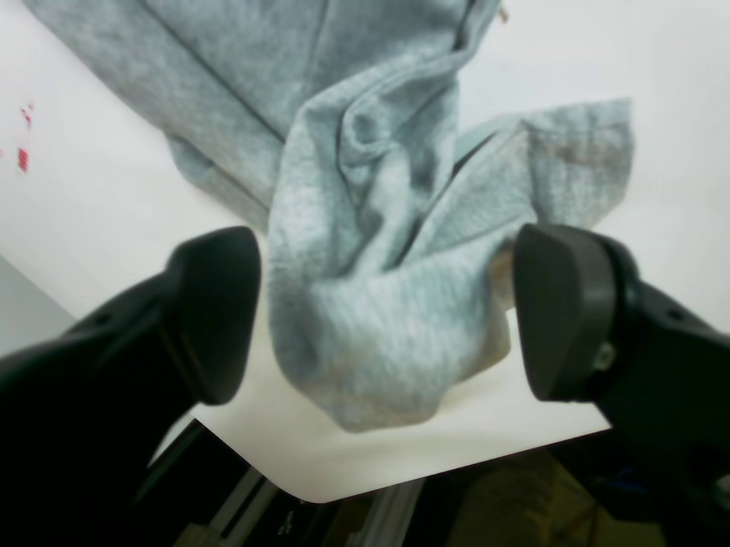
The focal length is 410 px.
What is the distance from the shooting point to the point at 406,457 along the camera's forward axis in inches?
12.47

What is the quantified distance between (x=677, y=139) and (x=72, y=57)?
0.292m

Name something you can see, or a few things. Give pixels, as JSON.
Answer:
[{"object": "bunched cloth", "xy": [375, 305]}]

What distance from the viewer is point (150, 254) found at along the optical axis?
325 millimetres

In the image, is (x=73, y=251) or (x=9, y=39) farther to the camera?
(x=73, y=251)

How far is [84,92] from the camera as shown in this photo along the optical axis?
9.89 inches

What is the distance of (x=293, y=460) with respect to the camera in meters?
0.431

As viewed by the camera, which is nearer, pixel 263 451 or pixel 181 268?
pixel 181 268

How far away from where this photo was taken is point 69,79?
9.84 inches

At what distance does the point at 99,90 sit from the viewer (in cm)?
24.3

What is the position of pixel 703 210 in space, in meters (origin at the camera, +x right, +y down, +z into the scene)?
(0.114, -0.021, 0.130)

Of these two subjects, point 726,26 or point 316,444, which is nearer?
point 726,26

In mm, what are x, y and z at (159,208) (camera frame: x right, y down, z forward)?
(-134, -43, 282)

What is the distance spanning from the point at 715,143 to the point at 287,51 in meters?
0.147

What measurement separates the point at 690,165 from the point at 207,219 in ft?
0.795

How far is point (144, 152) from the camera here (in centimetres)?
25.6

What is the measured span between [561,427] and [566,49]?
7.34 inches

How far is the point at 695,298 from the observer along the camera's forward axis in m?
0.146
